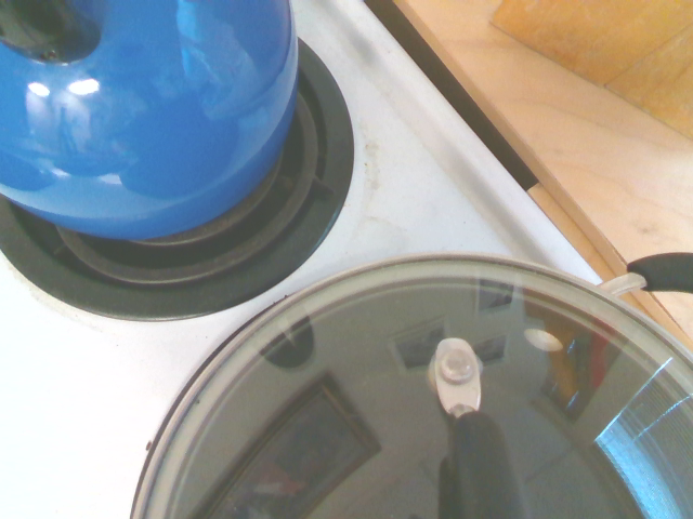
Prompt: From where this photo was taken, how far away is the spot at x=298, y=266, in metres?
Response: roughly 0.313 m

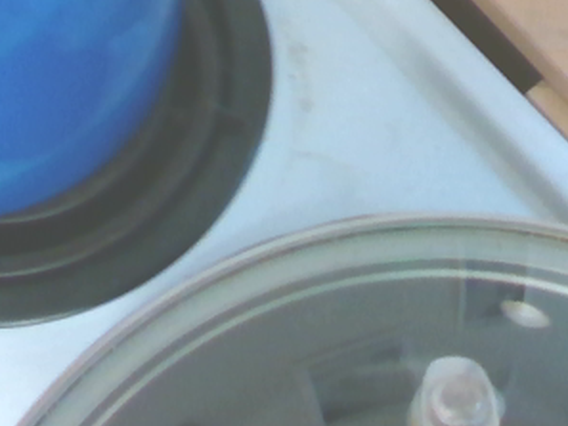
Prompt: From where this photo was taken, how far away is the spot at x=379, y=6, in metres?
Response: roughly 0.423 m

